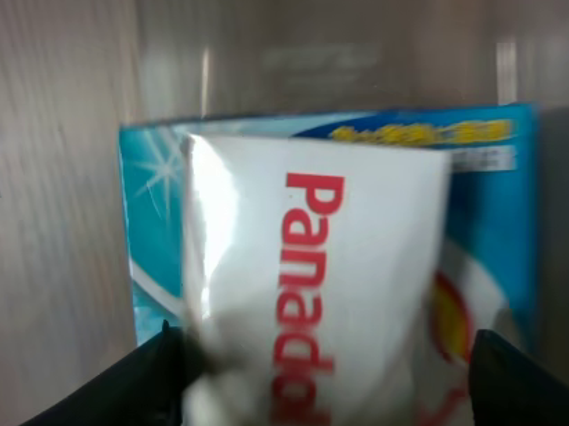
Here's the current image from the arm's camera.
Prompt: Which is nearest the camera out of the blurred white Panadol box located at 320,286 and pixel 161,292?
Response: The blurred white Panadol box located at 320,286, by the look of it.

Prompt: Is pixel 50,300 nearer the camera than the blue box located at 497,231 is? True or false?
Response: false

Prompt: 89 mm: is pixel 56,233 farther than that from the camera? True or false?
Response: true

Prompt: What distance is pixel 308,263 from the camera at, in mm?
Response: 86 mm or so.

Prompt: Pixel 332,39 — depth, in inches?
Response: Approximately 5.4 in.

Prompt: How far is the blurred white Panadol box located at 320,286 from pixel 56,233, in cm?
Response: About 10.6 cm, straight-line.

